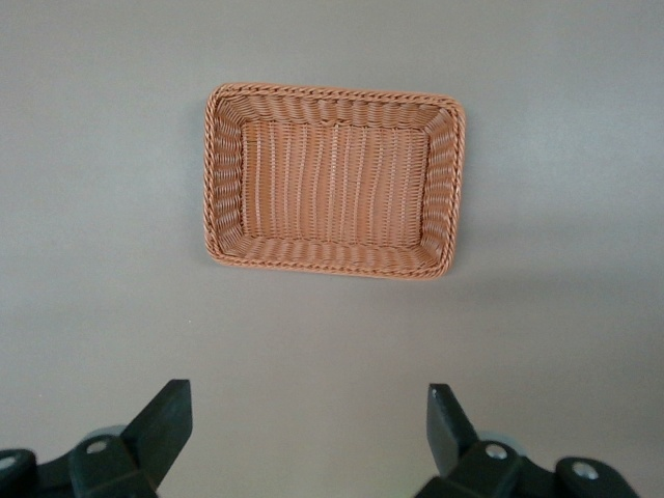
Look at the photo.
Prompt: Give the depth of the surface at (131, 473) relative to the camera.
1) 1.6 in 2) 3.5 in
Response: 2)

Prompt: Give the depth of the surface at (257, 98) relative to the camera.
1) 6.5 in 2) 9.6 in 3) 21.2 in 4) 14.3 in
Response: 3)

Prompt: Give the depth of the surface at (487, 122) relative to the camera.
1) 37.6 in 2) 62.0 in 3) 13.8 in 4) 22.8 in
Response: 4)

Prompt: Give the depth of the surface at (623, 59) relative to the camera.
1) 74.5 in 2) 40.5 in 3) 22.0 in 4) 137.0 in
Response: 3)

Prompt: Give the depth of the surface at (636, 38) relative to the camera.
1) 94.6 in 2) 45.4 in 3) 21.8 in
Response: 3)

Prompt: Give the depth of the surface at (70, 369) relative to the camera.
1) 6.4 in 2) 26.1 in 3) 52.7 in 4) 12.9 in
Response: 2)

